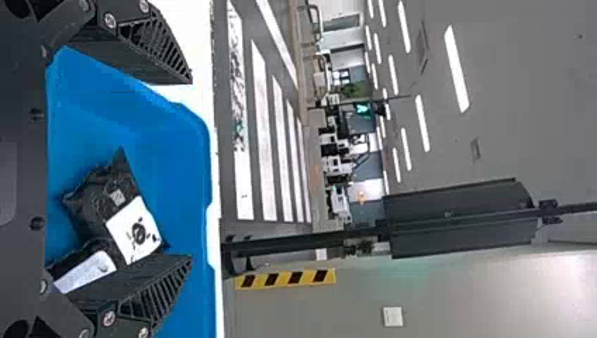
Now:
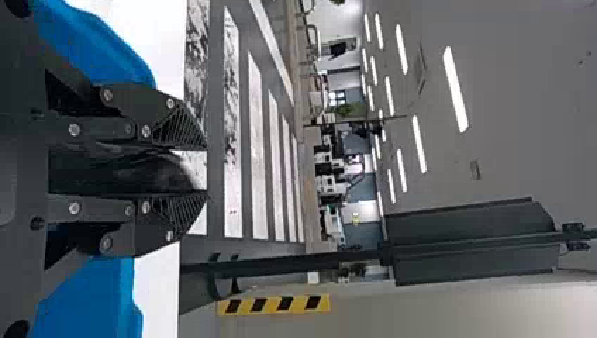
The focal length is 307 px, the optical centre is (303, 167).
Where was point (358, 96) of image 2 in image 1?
[362, 75]
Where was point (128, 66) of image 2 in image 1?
[195, 124]
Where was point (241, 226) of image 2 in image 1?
[252, 208]
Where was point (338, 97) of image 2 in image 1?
[342, 77]
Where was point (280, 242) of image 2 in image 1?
[289, 223]
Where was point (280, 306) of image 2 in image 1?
[291, 280]
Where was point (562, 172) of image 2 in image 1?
[555, 150]
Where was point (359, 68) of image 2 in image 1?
[363, 45]
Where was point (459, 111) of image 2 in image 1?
[460, 92]
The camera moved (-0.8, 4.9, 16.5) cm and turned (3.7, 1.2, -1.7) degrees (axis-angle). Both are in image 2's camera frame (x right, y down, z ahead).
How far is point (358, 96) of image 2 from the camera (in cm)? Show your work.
In image 1: (362, 75)
Lens distortion: small
Corrected for the turn = (362, 75) rotated by (-3.7, -1.2, 1.7) degrees = (357, 98)
Disparity in y = 98 − 96 = 2 px, too small to triangulate
Estimated depth ≈ 830.5 cm
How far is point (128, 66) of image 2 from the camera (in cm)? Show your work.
In image 1: (195, 124)
Lens distortion: small
Corrected for the turn = (195, 124) rotated by (-3.7, -1.2, 1.7) degrees = (190, 141)
Disparity in y = 141 − 66 = 75 px
Pixels from centre = 141 − 167 = -26 px
Depth = (focal length × move down − pixels from centre × move ahead) / disparity = (307 × 4.9 − (-26) × 16.5) / 75 = (1504.3 − (-429)) / 75 = 1933.3 / 75 = 25.8 cm
